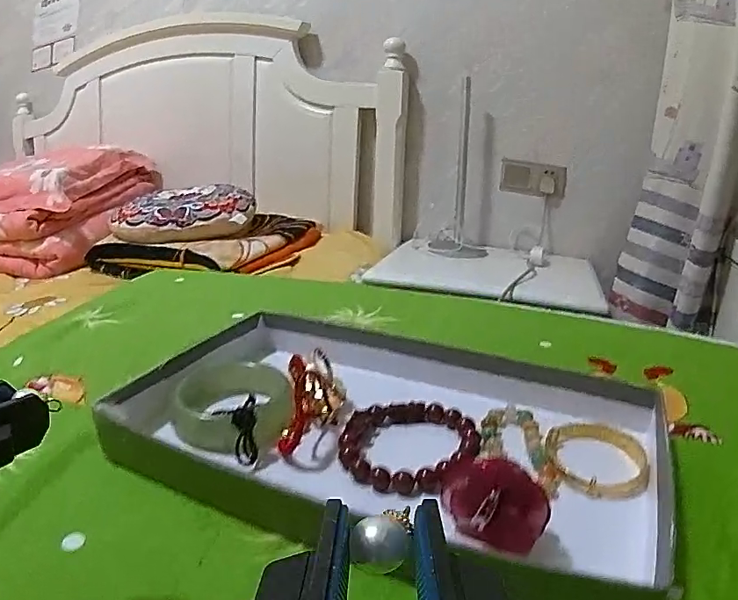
depth to the spot at [630, 186]	4ft
true distance the spot at [370, 222] to the spot at [564, 173]	2ft
camera depth of the spot at [564, 173]	4ft
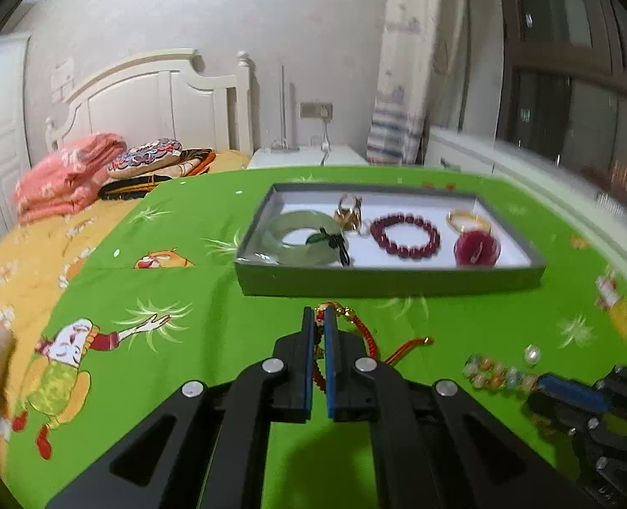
true distance the spot at [306, 399] to the spot at [418, 73]	3ft
